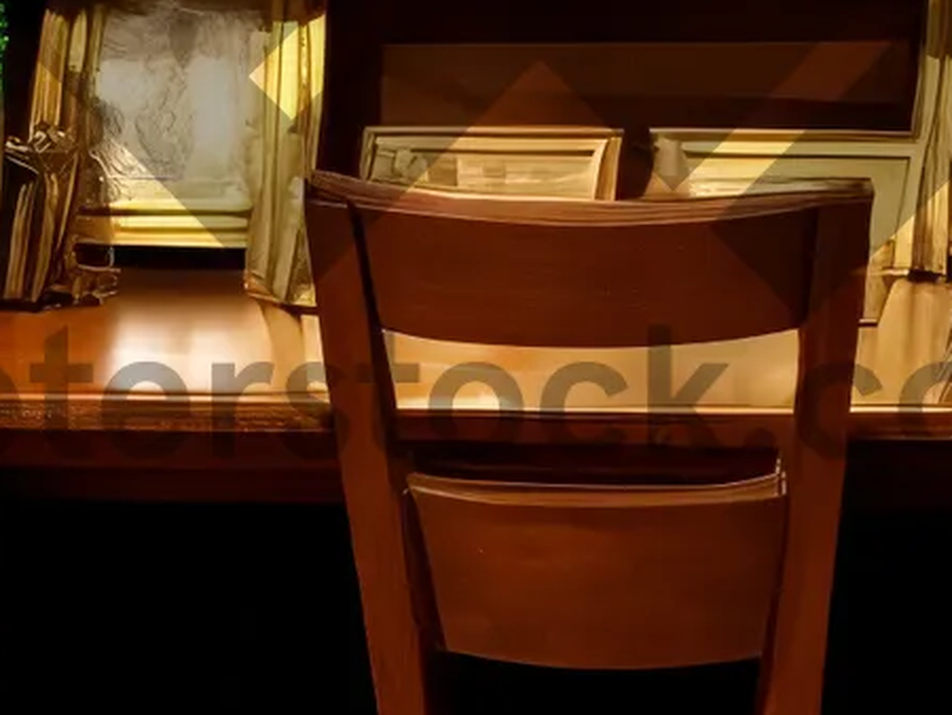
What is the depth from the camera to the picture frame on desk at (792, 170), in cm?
270.7
